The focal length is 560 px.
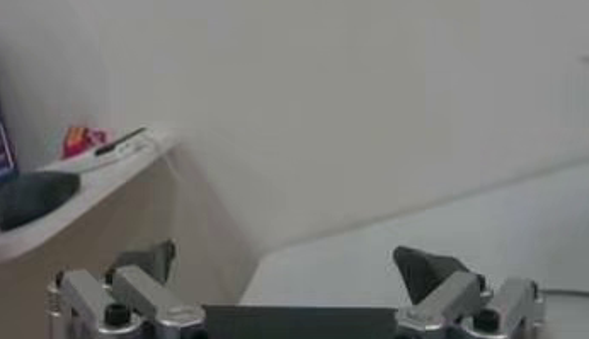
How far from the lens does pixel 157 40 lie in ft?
2.446

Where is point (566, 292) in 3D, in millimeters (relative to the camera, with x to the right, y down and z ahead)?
(221, 98, 478)

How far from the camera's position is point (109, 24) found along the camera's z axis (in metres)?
0.752

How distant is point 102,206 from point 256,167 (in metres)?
0.254

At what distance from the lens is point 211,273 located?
0.840 m

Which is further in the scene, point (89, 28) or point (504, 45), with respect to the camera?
point (89, 28)

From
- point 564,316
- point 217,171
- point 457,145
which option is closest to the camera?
point 564,316

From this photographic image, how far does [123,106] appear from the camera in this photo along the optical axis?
0.786 m

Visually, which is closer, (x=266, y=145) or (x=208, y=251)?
(x=266, y=145)

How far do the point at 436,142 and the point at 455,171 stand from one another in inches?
1.74

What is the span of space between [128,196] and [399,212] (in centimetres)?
39.2

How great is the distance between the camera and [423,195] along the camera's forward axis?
0.740m

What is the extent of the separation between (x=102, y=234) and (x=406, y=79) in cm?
50.7

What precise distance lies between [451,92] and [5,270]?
751 millimetres

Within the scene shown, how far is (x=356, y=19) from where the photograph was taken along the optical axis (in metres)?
0.686

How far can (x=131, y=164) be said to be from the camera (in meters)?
0.649

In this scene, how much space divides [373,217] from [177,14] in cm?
37.7

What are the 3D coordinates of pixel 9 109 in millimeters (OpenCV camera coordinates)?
(-435, -90, 824)

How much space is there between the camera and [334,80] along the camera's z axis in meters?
0.716

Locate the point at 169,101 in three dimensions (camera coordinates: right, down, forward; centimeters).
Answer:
(-17.5, -9.6, 77.0)

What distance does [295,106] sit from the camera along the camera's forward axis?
737mm

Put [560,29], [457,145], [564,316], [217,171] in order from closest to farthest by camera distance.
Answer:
[564,316] < [560,29] < [457,145] < [217,171]

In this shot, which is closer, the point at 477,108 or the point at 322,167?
the point at 477,108
